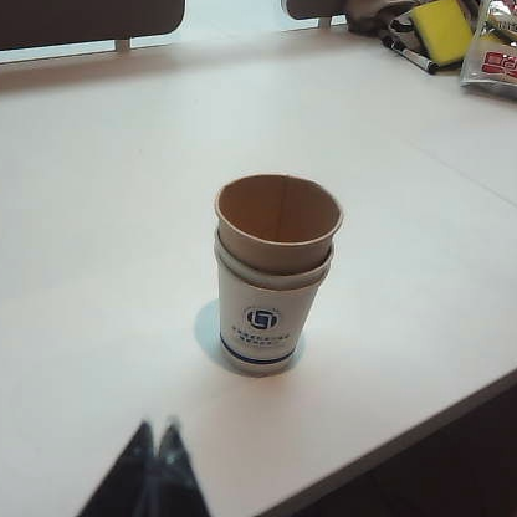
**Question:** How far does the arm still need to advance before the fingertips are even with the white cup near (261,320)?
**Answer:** approximately 20.9 cm

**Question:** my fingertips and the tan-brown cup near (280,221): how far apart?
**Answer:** approximately 28.7 cm

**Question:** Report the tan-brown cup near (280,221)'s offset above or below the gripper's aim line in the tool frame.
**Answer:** down by 10.3 cm

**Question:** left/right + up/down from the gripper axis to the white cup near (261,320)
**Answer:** right by 3.8 cm / down by 14.2 cm

